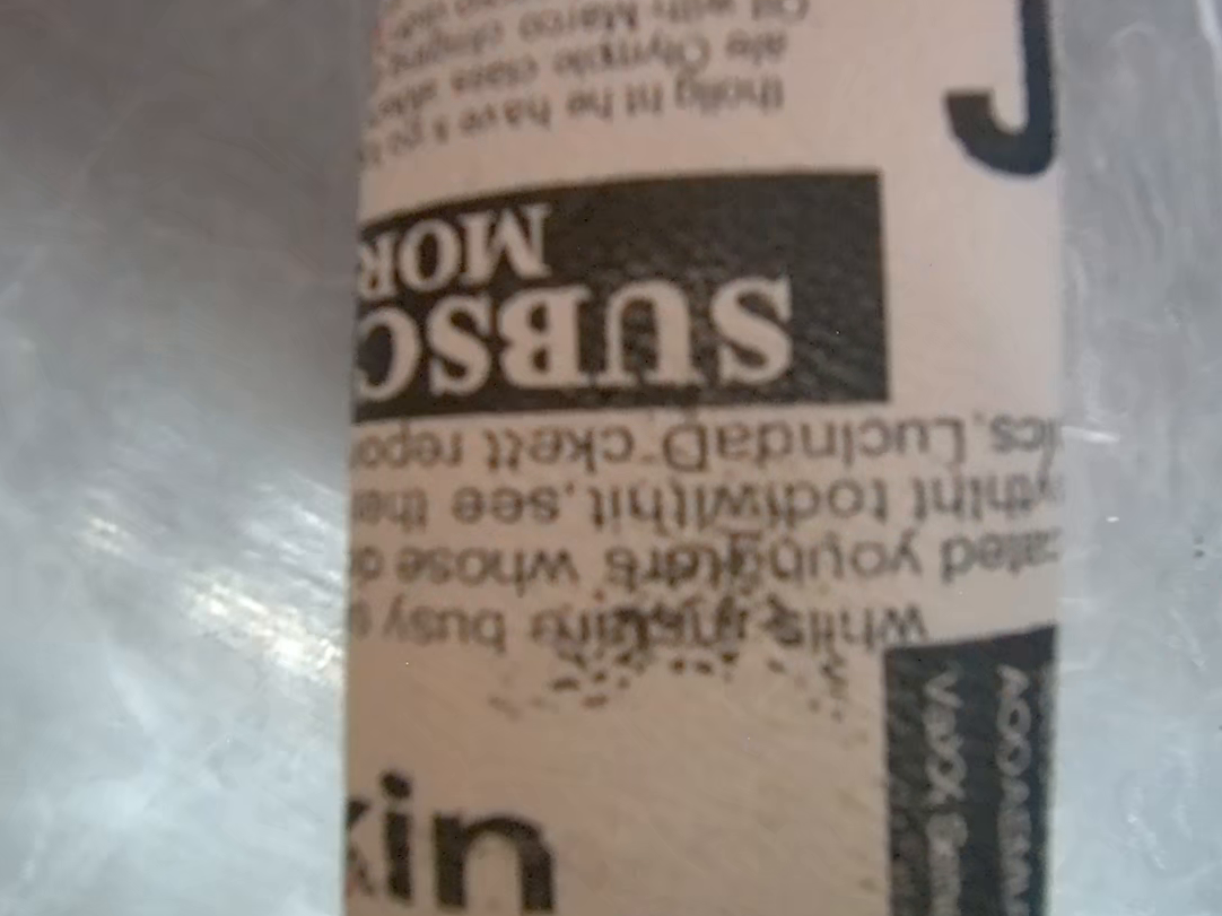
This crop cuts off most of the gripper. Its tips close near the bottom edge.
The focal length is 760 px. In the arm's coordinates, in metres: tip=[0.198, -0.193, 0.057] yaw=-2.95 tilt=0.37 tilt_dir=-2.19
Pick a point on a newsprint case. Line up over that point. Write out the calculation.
Newsprint case: pixel (692, 400)
Going straight down, the gripper lands at: (636, 722)
Offset right in the picture ≈ -0.007 m (measured parallel to the ground, though from here the point appears right of the landing spot)
Offset up in the picture ≈ 0.063 m
Picture right, in the arm's axes = (cos(yaw), sin(yaw)) = (cos(-2.95), sin(-2.95)) = (-0.982, -0.190)
Picture up, in the arm's axes = (-sin(yaw), cos(yaw)) = (0.190, -0.982)
Move = offset right * picture right + offset up * picture up = -0.007 * (-0.982, -0.190) + 0.063 * (0.190, -0.982) = (0.019, -0.061) m
New position = tip + move = (0.198, -0.193) + (0.019, -0.061) = (0.217, -0.254) m
Length of the move = sqrt(0.019^2 + (-0.061)^2) = 0.064 m
Lined up already (within 0.02 m)? 0.064 >= 0.02, so no
